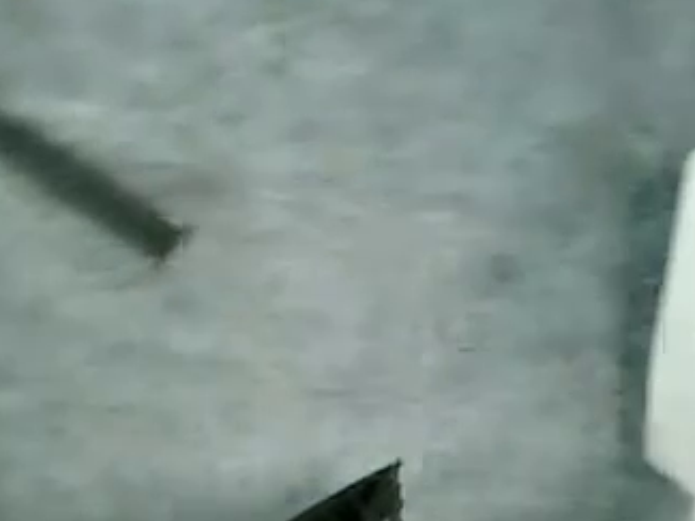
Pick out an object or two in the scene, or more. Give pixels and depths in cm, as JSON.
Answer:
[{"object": "grey felted worktop", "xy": [309, 54], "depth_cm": 12.2}]

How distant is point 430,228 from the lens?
129 millimetres

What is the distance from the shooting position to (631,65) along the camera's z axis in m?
0.12

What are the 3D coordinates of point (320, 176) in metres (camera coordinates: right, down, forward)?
(-0.003, -0.011, 0.127)

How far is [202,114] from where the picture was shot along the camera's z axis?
126mm

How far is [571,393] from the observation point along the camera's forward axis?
135 millimetres

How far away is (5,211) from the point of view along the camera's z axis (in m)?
0.13

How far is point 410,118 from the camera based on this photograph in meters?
0.12

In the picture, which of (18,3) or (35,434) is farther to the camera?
(35,434)

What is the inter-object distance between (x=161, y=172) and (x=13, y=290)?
0.089 ft

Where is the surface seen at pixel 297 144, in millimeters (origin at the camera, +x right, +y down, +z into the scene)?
(-6, -15, 126)

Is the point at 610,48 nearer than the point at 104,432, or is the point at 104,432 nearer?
the point at 610,48

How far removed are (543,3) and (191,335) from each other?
6.4 centimetres

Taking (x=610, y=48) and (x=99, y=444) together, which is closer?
(x=610, y=48)

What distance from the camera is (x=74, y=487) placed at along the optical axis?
14.7 cm

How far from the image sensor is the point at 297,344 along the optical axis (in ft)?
0.45

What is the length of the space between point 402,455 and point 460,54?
0.190 ft

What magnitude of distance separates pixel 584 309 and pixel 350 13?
0.05 metres
